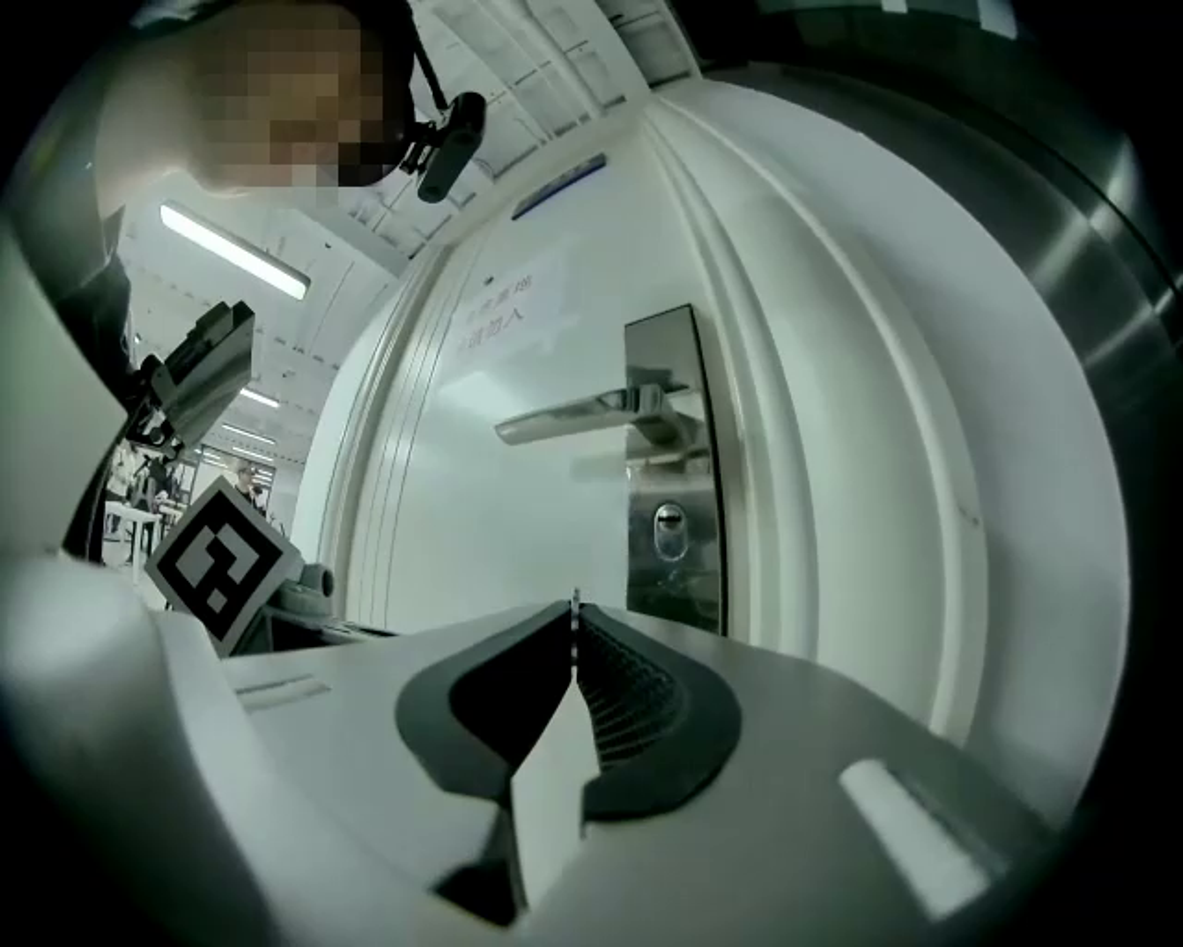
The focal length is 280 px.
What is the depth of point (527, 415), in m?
0.201
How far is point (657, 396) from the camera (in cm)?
16.1
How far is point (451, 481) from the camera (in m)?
0.367
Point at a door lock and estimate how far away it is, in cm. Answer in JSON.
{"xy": [668, 531], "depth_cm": 18.2}
